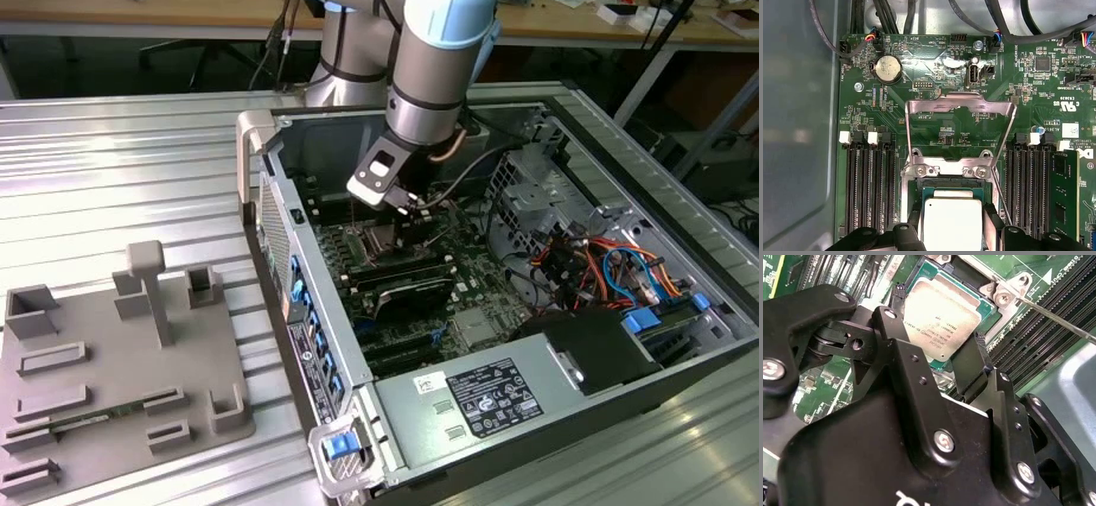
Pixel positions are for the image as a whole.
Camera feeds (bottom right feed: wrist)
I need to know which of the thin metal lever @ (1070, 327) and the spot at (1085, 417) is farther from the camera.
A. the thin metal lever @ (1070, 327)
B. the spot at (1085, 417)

B.

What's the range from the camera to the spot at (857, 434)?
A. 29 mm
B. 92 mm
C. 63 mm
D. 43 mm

C.

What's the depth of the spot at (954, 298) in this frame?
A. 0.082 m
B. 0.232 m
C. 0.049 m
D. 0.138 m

D.

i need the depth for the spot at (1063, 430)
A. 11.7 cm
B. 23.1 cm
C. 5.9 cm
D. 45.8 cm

A.

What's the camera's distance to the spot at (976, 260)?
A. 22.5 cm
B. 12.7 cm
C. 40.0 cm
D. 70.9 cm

B.

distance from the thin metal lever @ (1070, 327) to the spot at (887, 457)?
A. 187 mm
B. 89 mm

B.

